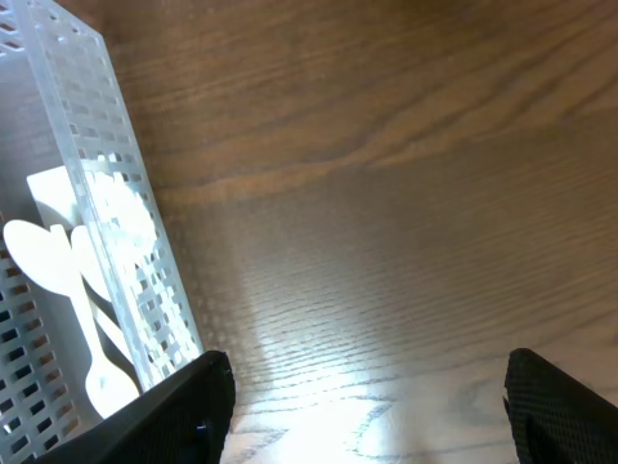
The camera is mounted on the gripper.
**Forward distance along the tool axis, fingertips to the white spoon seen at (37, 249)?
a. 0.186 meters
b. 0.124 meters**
a

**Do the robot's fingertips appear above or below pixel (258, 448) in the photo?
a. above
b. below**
a

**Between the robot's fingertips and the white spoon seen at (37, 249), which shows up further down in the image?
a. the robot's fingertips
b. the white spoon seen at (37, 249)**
a

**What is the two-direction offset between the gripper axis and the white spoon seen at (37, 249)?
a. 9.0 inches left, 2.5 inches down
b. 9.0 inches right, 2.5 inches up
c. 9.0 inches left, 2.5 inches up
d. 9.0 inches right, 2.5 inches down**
a

